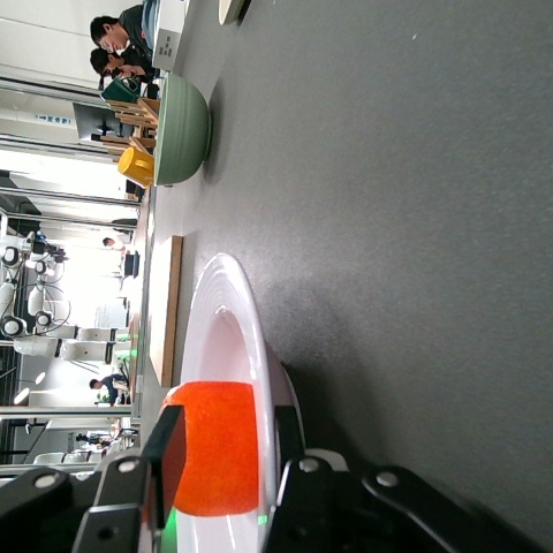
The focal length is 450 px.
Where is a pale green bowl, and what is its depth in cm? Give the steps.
Location: (183, 127)
Edge pixels: (178, 182), (190, 83)
Size in pixels = sqrt((190 - 178)^2 + (182 - 83)^2) = 100 px
Real size ≈ 11.2 cm
Distance from the camera = focal length * real size / size in pixels = 450 * 11.2 / 100 = 50.4 cm
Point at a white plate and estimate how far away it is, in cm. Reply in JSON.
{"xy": [227, 350], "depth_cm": 27.7}
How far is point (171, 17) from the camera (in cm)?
110.8
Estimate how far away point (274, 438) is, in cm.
14.2
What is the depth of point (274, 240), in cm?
26.8
